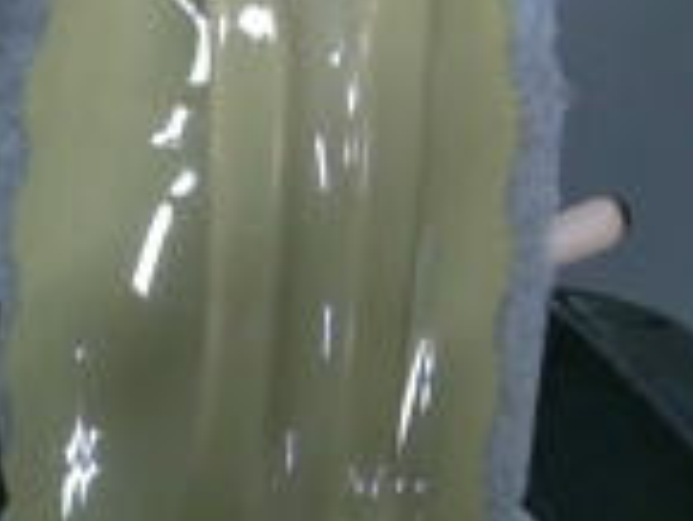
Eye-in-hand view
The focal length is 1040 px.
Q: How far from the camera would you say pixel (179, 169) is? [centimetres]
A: 9.1 centimetres
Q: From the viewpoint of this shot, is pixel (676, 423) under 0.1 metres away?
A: yes
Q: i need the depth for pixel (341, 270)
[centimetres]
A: 9.2 centimetres
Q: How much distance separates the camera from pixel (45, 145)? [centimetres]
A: 9.6 centimetres
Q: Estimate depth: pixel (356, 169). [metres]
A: 0.092 metres
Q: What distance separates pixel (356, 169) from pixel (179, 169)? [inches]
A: 0.6 inches
